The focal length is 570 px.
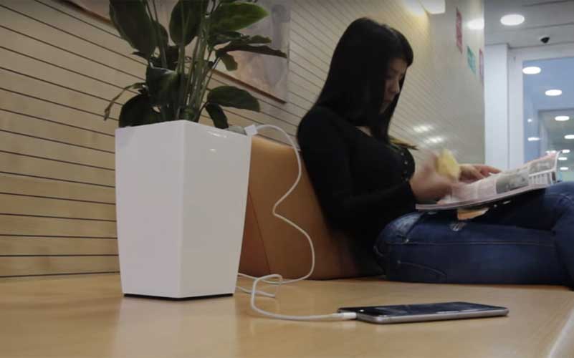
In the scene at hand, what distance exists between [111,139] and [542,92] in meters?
6.53

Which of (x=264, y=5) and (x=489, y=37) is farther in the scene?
(x=489, y=37)

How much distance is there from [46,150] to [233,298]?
0.58 meters

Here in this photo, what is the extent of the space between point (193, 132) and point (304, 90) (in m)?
1.44

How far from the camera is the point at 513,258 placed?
1436 mm

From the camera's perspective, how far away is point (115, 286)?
1.17 metres

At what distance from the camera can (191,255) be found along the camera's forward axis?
939 mm

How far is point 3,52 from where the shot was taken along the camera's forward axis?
1193 millimetres

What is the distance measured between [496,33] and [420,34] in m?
2.80

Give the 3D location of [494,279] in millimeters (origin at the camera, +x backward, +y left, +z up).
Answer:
(-1456, -531, -258)

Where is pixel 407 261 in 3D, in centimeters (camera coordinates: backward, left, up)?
(-155, -33, -23)

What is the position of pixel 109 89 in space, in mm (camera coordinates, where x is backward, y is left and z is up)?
(-1440, 449, 228)

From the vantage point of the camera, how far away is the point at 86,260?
4.48 ft

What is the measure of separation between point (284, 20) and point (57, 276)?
4.17 feet

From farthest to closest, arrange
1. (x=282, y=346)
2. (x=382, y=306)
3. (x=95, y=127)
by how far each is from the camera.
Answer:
(x=95, y=127) > (x=382, y=306) > (x=282, y=346)

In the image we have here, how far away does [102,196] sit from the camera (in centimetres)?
141

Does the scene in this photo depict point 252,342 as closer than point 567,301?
Yes

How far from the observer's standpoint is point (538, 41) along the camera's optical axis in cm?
644

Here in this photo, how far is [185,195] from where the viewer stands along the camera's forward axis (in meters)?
0.92

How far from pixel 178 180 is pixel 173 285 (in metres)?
0.17

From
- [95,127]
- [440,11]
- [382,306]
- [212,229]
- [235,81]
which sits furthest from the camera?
[440,11]

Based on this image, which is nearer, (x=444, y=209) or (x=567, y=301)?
(x=567, y=301)

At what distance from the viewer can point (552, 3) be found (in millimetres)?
5461
